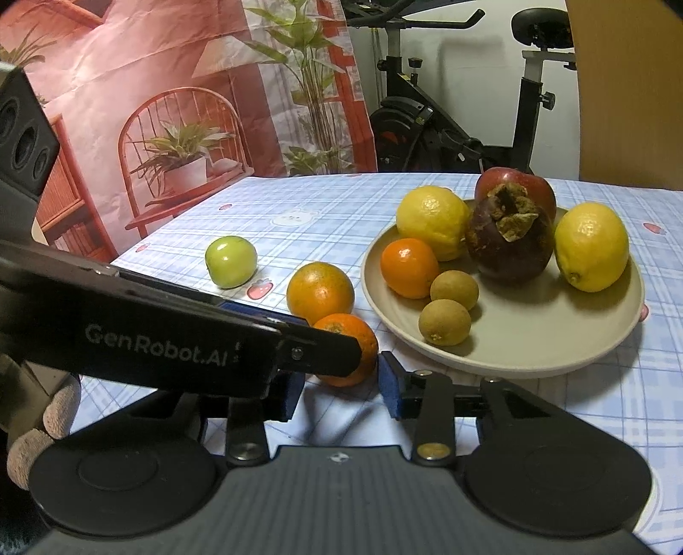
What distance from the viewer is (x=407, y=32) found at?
1.146m

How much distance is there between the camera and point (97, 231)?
79.0 cm

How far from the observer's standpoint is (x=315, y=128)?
107.7cm

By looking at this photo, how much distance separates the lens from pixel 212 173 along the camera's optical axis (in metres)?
0.945

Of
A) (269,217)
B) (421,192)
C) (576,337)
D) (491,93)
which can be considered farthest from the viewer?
(491,93)

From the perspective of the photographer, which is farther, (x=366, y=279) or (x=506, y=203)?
(x=366, y=279)

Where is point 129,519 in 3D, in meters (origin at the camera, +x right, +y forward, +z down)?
(-0.034, 0.033, 0.038)

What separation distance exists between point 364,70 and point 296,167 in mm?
733

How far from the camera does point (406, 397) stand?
9.4 cm

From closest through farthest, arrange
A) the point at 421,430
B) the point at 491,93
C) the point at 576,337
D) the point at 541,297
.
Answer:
the point at 421,430
the point at 576,337
the point at 541,297
the point at 491,93

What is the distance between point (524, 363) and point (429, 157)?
119.1cm

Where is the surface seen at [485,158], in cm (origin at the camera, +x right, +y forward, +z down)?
(50.0, 95.6, -44.1)

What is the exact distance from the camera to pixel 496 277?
18.8cm

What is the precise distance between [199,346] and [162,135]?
1.014 m

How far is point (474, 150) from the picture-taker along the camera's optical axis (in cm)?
87.0

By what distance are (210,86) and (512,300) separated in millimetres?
1038

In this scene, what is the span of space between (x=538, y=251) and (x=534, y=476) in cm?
15.7

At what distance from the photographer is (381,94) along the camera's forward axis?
128.6 centimetres

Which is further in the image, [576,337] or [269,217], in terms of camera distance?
[269,217]

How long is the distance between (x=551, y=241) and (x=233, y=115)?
1.023 meters

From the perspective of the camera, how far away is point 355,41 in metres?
1.255

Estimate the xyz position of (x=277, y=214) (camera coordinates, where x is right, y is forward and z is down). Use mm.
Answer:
(-86, 431, -101)

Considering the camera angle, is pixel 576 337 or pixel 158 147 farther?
pixel 158 147
